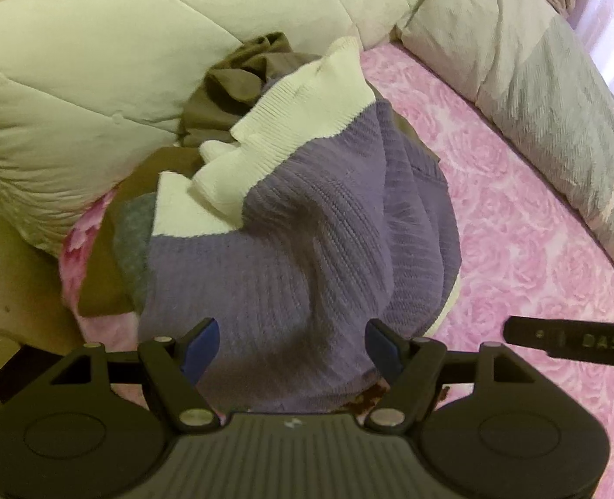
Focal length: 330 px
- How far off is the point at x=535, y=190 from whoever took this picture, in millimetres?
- It's roughly 493 millimetres from the lens.
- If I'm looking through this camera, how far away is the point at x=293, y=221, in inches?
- Depth: 8.9 inches.
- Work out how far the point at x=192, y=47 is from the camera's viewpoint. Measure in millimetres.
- Roughly 328 millimetres from the viewpoint.
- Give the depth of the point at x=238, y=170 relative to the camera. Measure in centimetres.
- It's 27.7 centimetres away.
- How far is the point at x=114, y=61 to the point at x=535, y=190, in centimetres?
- Estimated: 69.2 centimetres.
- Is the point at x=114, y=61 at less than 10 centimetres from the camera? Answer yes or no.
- No
